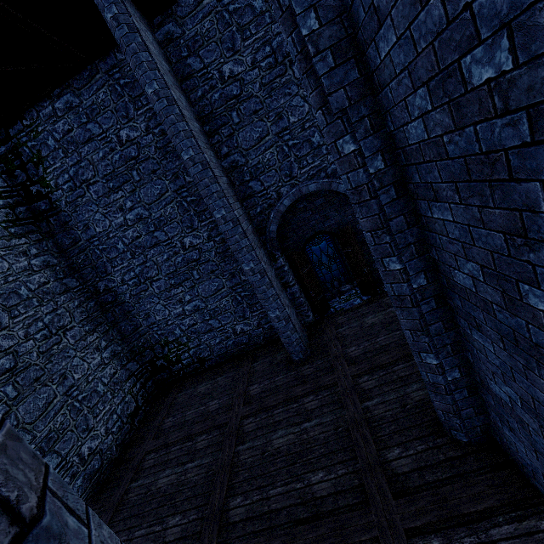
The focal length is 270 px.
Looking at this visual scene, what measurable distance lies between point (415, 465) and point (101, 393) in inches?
333

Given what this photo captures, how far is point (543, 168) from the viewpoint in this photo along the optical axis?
54.1 inches

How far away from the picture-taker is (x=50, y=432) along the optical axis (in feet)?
21.7

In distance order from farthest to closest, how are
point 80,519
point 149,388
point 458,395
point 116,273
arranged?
1. point 149,388
2. point 116,273
3. point 458,395
4. point 80,519

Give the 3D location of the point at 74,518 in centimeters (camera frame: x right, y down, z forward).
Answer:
(-54, 67, 74)

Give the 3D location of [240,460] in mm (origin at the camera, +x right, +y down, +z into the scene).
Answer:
(-662, 4015, 5801)

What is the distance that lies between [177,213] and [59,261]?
415 centimetres

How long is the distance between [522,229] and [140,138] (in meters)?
9.05

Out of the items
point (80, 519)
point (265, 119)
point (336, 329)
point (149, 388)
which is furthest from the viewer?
point (149, 388)

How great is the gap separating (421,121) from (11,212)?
10727 mm

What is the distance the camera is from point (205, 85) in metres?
7.46

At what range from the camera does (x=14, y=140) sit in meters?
8.19

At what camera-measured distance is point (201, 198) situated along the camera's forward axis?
27.5 ft

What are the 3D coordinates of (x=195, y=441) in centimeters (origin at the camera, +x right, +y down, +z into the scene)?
(-195, 434, 696)

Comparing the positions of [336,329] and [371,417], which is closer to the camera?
[371,417]

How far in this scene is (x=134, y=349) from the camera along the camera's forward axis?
9922 mm

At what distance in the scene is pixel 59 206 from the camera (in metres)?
8.72

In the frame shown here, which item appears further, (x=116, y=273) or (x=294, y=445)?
(x=116, y=273)

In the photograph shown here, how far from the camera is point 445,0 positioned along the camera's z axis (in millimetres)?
1484

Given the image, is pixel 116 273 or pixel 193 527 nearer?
pixel 193 527

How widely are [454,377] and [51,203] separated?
37.3 feet

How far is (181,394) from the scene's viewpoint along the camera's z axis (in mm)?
9406

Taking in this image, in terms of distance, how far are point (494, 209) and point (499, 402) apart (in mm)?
2684
